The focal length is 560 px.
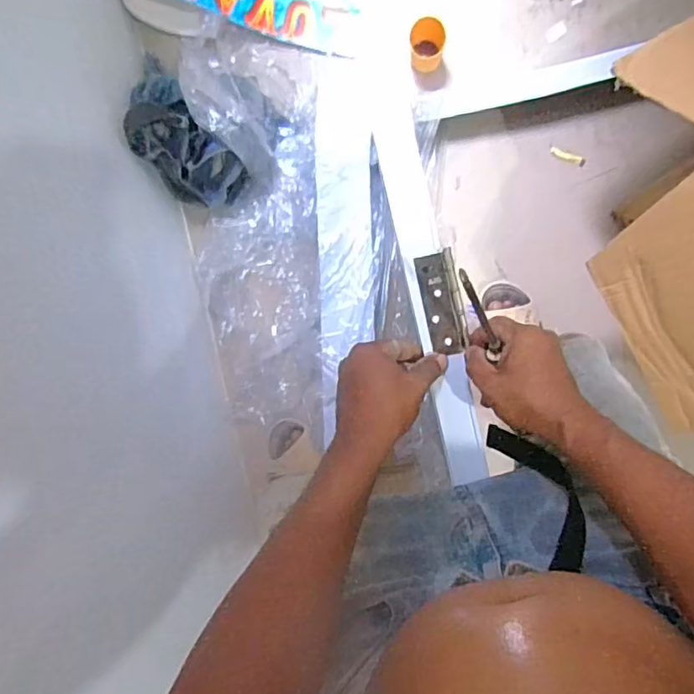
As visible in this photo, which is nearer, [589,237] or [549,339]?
[549,339]

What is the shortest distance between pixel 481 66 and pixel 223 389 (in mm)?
771

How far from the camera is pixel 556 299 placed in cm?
107.0

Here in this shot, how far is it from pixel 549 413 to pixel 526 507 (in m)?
0.107

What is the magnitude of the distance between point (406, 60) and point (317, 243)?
36.7cm

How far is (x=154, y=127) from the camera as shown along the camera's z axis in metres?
0.973

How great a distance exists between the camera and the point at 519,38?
3.294 ft

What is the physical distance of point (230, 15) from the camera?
1004mm

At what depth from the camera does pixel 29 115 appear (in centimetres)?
67.3

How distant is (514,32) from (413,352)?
787 mm

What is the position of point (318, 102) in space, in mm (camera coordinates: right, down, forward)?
(-48, -426, 994)

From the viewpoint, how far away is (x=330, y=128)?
99.7 centimetres

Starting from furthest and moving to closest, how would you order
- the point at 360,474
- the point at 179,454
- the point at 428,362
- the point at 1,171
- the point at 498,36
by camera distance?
the point at 498,36
the point at 179,454
the point at 1,171
the point at 428,362
the point at 360,474

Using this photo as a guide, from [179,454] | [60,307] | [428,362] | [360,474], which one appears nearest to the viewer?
[360,474]

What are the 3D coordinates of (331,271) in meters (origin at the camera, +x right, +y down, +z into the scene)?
(-0.026, -0.136, 1.028)

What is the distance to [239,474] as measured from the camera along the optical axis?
112.6 centimetres

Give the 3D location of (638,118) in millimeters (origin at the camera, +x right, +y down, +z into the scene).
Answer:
(520, -405, 974)

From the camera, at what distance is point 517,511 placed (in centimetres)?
47.9

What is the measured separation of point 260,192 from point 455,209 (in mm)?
372

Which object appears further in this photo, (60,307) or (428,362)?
(60,307)

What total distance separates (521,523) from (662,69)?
608 millimetres

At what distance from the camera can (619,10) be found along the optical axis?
3.231 feet
